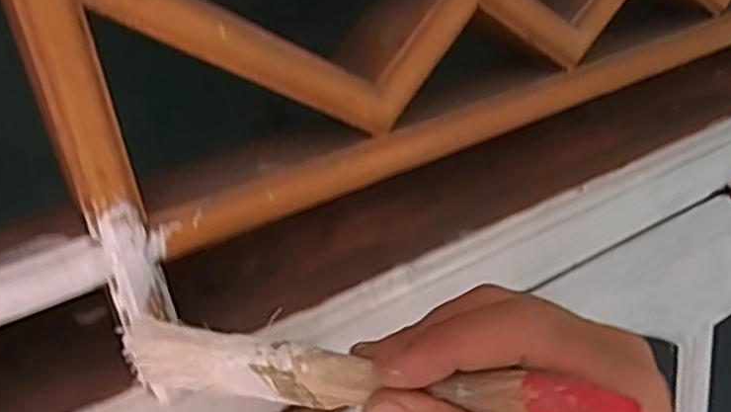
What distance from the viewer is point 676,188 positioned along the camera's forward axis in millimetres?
432

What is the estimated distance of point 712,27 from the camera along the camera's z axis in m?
0.41

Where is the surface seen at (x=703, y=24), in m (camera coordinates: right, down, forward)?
(0.198, -0.106, 0.417)

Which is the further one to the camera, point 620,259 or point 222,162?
point 620,259

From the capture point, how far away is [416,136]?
1.096 feet

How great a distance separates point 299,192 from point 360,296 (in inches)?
2.59

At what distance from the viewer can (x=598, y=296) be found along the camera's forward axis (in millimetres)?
423

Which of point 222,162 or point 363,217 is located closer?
point 222,162

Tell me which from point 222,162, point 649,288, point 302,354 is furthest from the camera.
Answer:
point 649,288

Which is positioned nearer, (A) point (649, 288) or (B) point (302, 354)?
(B) point (302, 354)

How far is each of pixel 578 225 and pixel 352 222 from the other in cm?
12.5

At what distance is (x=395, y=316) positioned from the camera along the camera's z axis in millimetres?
349

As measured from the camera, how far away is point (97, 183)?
0.27m

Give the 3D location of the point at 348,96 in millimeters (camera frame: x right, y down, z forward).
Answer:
(-7, -46, 307)

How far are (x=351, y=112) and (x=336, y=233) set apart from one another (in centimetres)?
9.9

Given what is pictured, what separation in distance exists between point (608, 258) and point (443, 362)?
0.24 m

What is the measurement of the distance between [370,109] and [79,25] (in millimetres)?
117

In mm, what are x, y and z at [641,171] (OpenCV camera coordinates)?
(160, -20, 417)

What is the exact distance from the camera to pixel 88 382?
12.35 inches

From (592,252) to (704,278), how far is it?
0.12m

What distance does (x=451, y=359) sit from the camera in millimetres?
207

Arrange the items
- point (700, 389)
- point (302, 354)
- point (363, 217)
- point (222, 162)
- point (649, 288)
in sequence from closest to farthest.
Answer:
point (302, 354)
point (222, 162)
point (363, 217)
point (649, 288)
point (700, 389)

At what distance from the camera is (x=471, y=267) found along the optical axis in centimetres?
37.2
